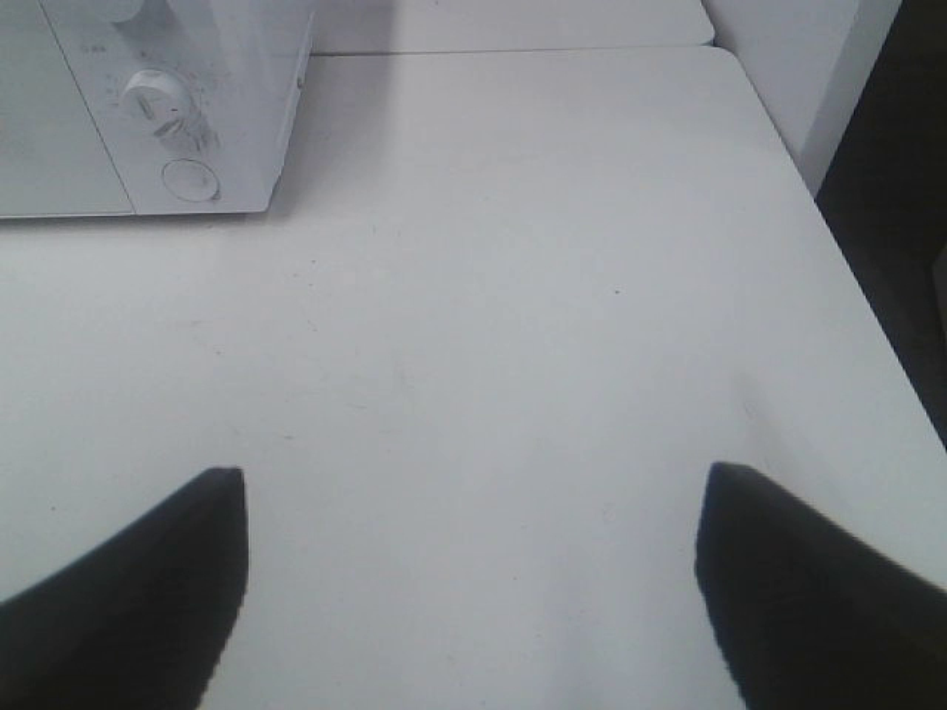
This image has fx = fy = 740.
> The microwave seen at (145, 107) on the left side of the tool?
Yep.
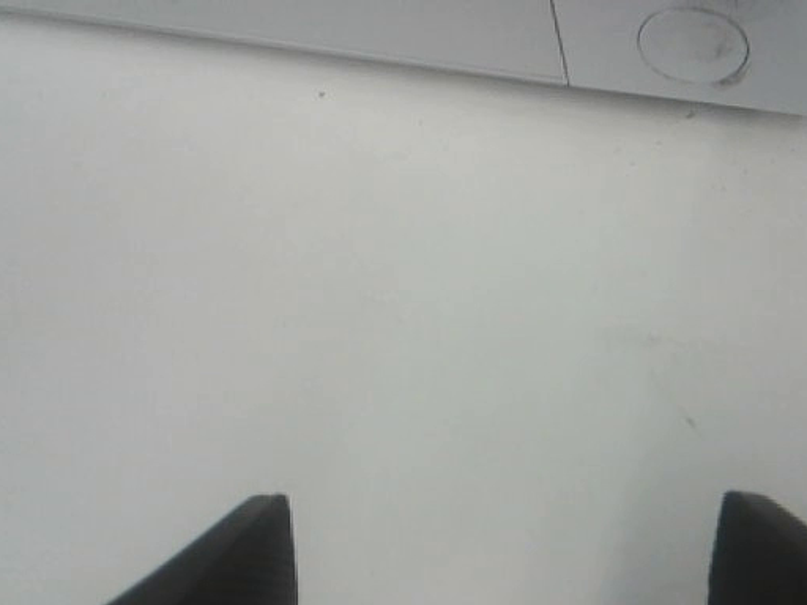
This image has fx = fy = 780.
> The microwave seen at (746, 54) on the left side of the tool?
Nope.
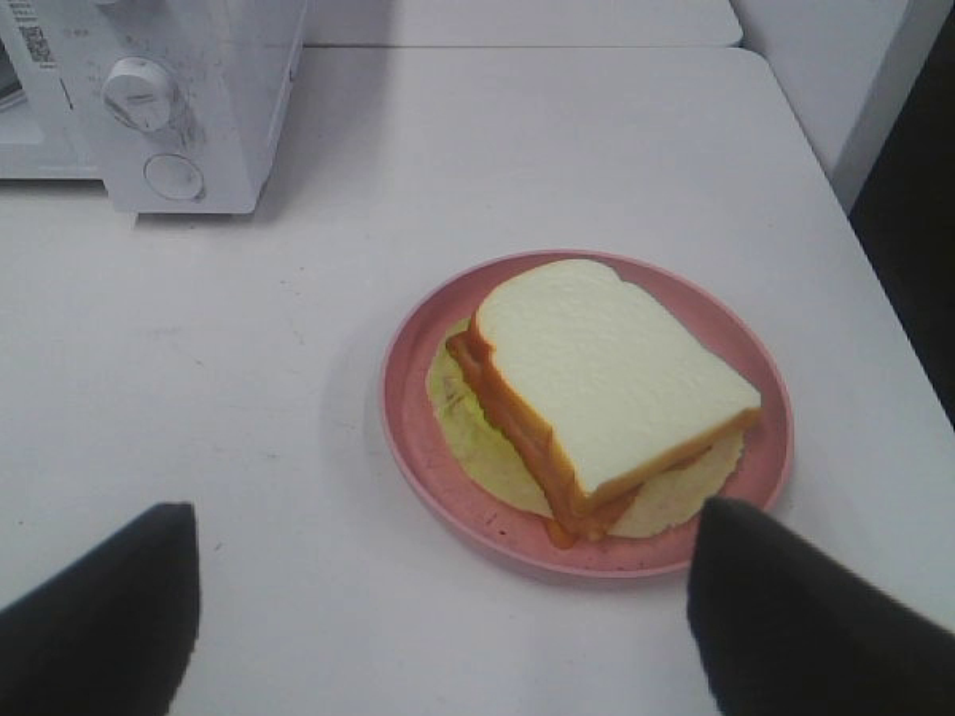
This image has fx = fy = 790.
> The pink plate seen at (500, 529) on the left side of the tool?
Nope.
